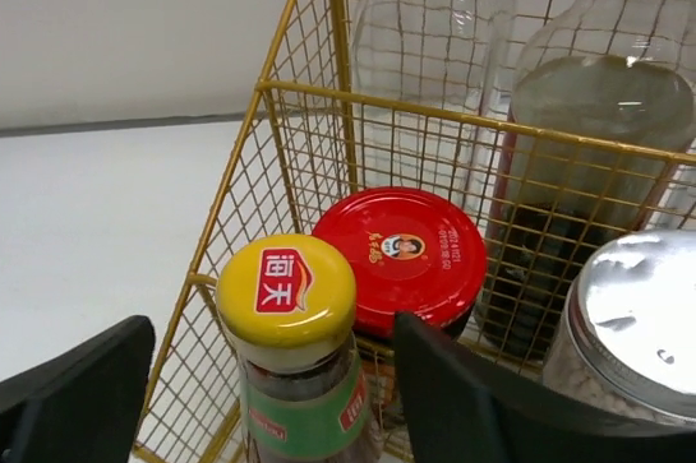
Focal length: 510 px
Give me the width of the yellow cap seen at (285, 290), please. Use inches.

Just about 1.3 in.

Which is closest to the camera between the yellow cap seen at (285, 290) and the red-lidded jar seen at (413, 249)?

The yellow cap is closest.

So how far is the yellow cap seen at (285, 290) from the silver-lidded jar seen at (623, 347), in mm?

They're about 96 mm apart.

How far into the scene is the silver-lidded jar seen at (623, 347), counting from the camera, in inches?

5.4 in, roughly.

